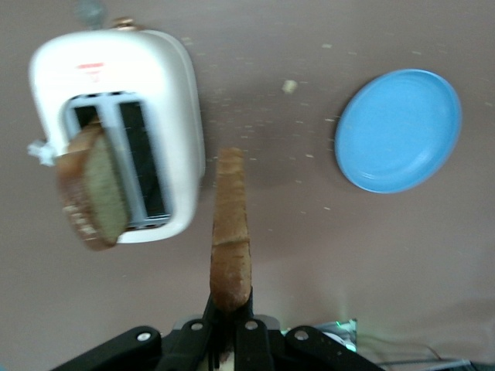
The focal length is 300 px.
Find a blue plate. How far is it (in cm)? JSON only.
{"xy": [399, 127], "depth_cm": 48.2}
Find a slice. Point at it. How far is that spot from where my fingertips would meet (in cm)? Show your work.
Where the fingertips would meet: pixel (231, 302), depth ≈ 16.4 cm
Slice: pixel (91, 192), depth ≈ 25.0 cm
Forward = object depth - fingertip depth = 25.0 - 16.4 = 8.6 cm
Right of the fingertips ≈ -12.3 cm
Down from the fingertips ≈ -5.9 cm
Distance = √(forward² + right² + down²) = √(8.6² + (-12.3)² + (-5.9)²) = 16.1 cm
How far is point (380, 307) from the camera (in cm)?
67.1
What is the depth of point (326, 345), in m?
0.102
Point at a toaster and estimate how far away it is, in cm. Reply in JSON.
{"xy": [129, 79], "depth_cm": 26.9}
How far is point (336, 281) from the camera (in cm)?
62.4
